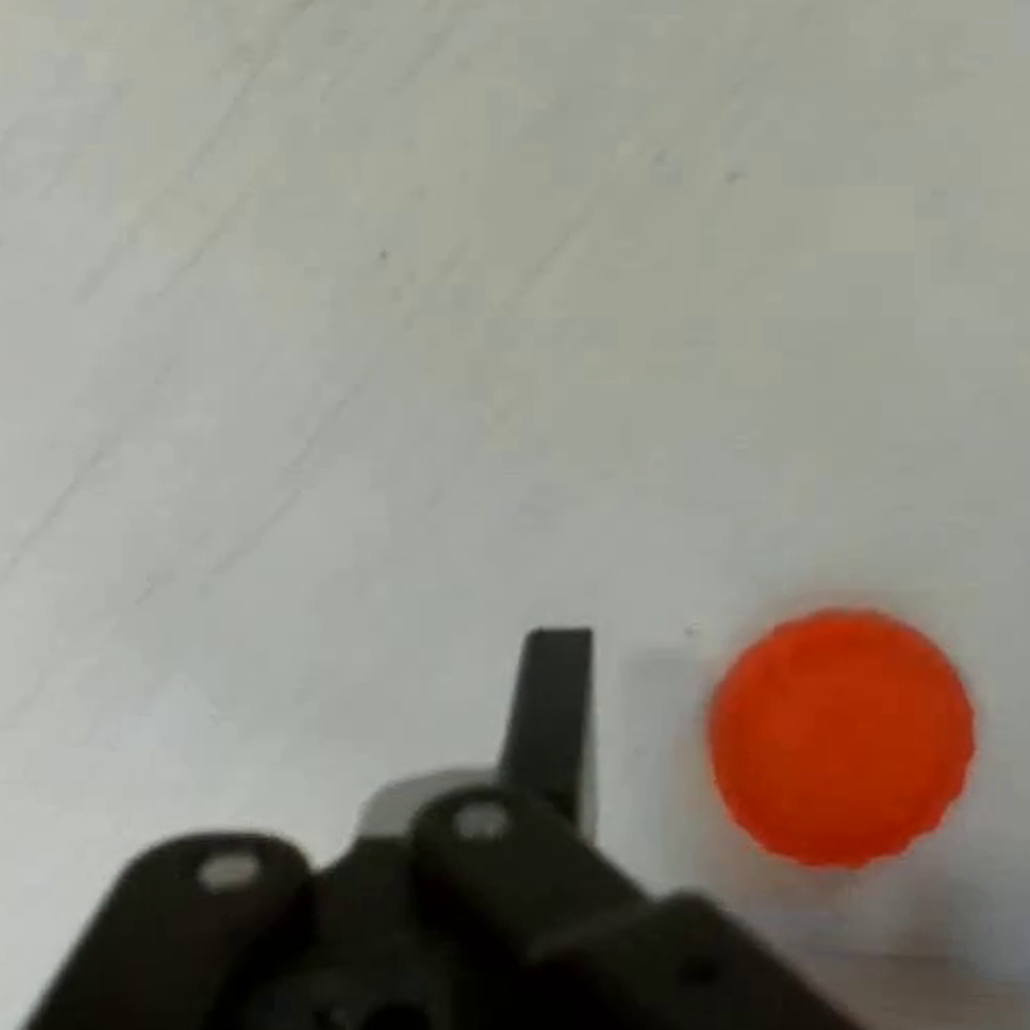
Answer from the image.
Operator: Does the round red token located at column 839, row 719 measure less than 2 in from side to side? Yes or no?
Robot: yes
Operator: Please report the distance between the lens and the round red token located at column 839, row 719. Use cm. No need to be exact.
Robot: It's roughly 18 cm from the lens.
